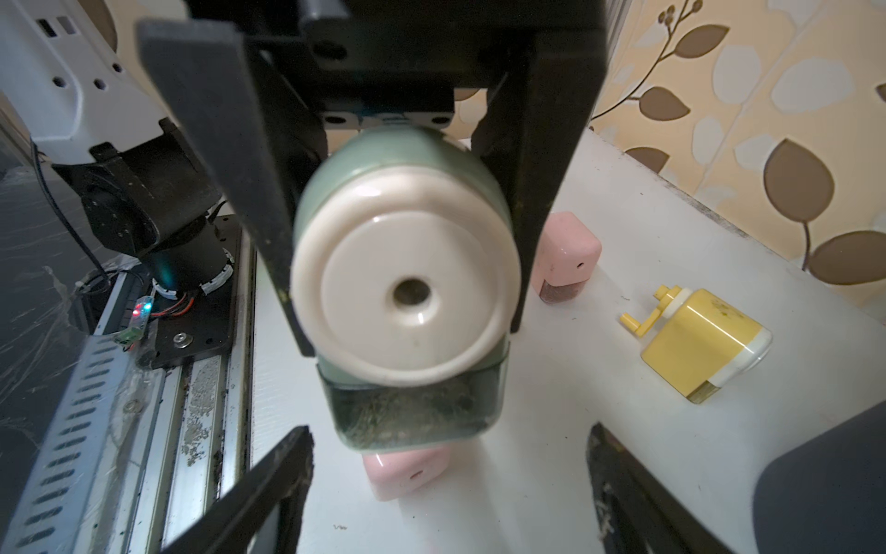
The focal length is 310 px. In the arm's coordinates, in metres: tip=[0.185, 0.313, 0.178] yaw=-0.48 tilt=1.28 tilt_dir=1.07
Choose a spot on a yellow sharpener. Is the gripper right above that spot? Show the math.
Yellow sharpener: pixel (709, 343)
Going straight down, the gripper lands at: (434, 545)
Offset right in the picture ≈ 0.227 m
Offset up in the picture ≈ 0.121 m
Picture right, in the arm's axes = (cos(yaw), sin(yaw)) = (cos(-0.48), sin(-0.48)) = (0.887, -0.462)
Picture up, in the arm's axes = (-sin(yaw), cos(yaw)) = (0.462, 0.887)
Move = offset right * picture right + offset up * picture up = 0.227 * (0.887, -0.462) + 0.121 * (0.462, 0.887) = (0.257, 0.002) m
New position = tip + move = (0.185, 0.313) + (0.257, 0.002) = (0.442, 0.315) m
Distance to move = sqrt(0.257^2 + 0.002^2) = 0.257 m
Lined up (within 0.02 m)? 0.257 >= 0.02, so no
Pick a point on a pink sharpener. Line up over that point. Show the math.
Pink sharpener: pixel (567, 255)
Going straight down, the gripper lands at: (434, 545)
Offset right in the picture ≈ 0.124 m
Offset up in the picture ≈ 0.209 m
Picture right, in the arm's axes = (cos(yaw), sin(yaw)) = (cos(-0.48), sin(-0.48)) = (0.887, -0.462)
Picture up, in the arm's axes = (-sin(yaw), cos(yaw)) = (0.462, 0.887)
Move = offset right * picture right + offset up * picture up = 0.124 * (0.887, -0.462) + 0.209 * (0.462, 0.887) = (0.207, 0.128) m
New position = tip + move = (0.185, 0.313) + (0.207, 0.128) = (0.392, 0.441) m
Distance to move = sqrt(0.207^2 + 0.128^2) = 0.243 m
Lined up before moving (within 0.02 m)? 0.243 >= 0.02, so no
